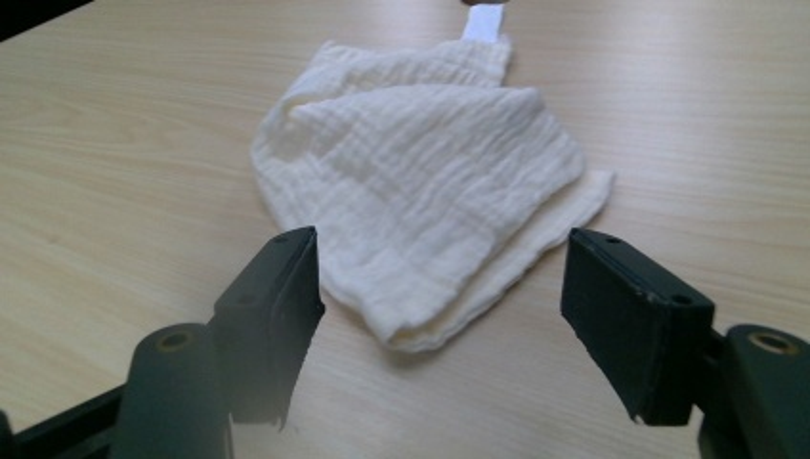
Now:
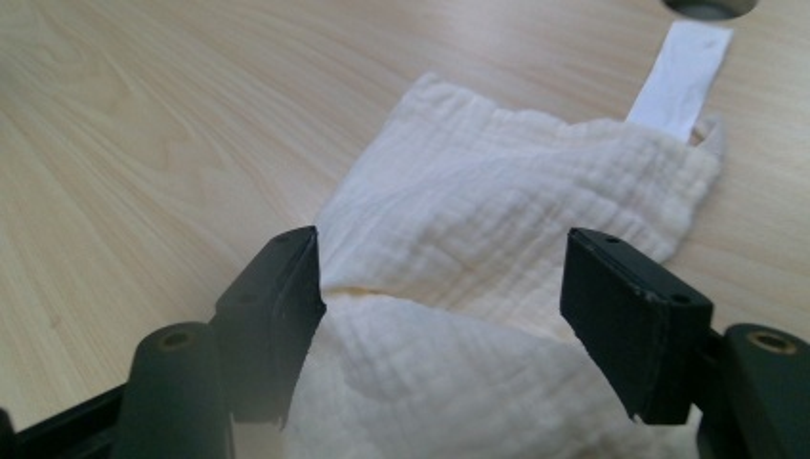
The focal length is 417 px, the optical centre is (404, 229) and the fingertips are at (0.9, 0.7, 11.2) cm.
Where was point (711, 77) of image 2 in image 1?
[499, 24]
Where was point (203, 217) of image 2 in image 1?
[176, 154]
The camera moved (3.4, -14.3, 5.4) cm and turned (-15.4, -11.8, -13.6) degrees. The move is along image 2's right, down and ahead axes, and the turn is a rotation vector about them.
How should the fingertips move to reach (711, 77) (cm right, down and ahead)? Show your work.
Match in image 1: (499, 24)
Lens distortion: small
With the camera's turn undone = (499, 24) rotated by (15.4, 11.8, 13.6) degrees = (703, -119)
Parallax in y = -119 − 77 = -196 px
Pixels from centre = -119 − 229 = -348 px
Depth = (focal length × move down − pixels from centre × move ahead) ÷ parallax = (417 × (-14.3) − (-348) × 5.4) ÷ (-196) = (-5963.1 − (-1879.2)) ÷ (-196) = -4083.9 ÷ (-196) = 20.8 cm
Right of the camera ≈ 15.5 cm
Down from the camera ≈ -7.7 cm
Offset = (right, down, depth) − fingertips = (15.5, -7.7, 20.8) − (0.9, 0.7, 11.2) = (14.6, -8.4, 9.6) cm
Between the fingers? no
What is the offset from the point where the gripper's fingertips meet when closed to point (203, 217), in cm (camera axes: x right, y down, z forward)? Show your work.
Match in image 1: (176, 154)
Lens distortion: small
With the camera's turn undone = (176, 154) rotated by (15.4, 11.8, 13.6) degrees = (297, -3)
Parallax in y = -3 − 217 = -220 px
Pixels from centre = -3 − 229 = -232 px
Depth = (focal length × move down − pixels from centre × move ahead) ÷ parallax = (417 × (-14.3) − (-232) × 5.4) ÷ (-220) = (-5963.1 − (-1252.8)) ÷ (-220) = -4710.3 ÷ (-220) = 21.4 cm
Right of the camera = (x − centre x) × depth ÷ focal length = (203 − 404) × 21.4 ÷ 417 = -10.3 cm
Down from the camera = (y − centre y) × depth ÷ focal length = (217 − 229) × 21.4 ÷ 417 = -0.6 cm
Offset = (right, down, depth) − fingertips = (-10.3, -0.6, 21.4) − (0.9, 0.7, 11.2) = (-11.2, -1.3, 10.2) cm
Between the fingers? no
